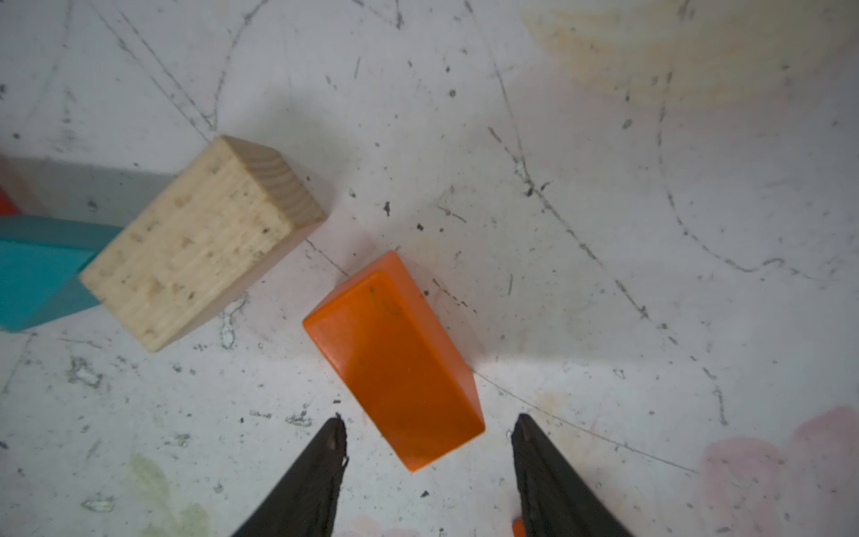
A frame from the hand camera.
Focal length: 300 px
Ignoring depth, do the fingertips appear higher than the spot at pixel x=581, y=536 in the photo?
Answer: Yes.
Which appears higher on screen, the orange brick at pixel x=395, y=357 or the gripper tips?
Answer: In the photo, the orange brick at pixel x=395, y=357 appears higher than the gripper tips.
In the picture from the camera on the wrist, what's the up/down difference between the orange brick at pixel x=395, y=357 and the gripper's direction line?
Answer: You need 1 in up.
